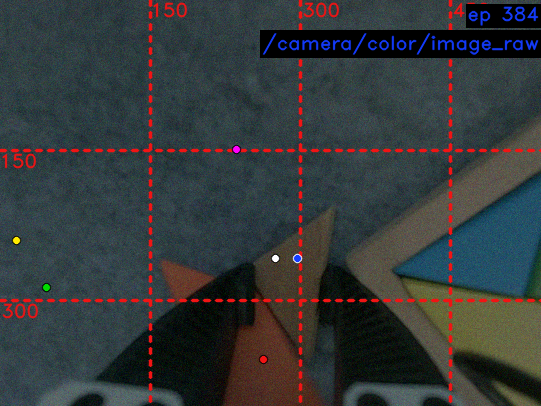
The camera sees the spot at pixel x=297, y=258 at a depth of 11.4 centimeters.
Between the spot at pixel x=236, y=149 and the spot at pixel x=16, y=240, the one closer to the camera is the spot at pixel x=236, y=149.
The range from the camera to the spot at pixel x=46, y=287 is 13.1 centimeters.
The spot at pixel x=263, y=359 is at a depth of 11.7 centimeters.
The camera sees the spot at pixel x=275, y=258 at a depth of 11.5 centimeters.
